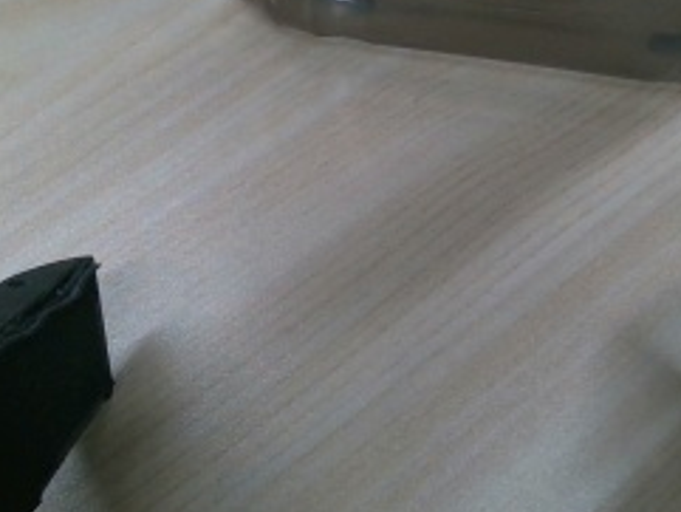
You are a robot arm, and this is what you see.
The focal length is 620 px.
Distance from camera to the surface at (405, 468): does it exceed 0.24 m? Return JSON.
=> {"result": false}
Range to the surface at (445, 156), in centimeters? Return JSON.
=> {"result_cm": 12.2}
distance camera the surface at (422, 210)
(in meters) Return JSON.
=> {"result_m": 0.117}
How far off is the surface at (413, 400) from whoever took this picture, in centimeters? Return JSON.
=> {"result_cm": 10.3}
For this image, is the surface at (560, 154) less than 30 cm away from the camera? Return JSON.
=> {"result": true}
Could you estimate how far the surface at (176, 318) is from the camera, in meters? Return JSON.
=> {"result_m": 0.109}
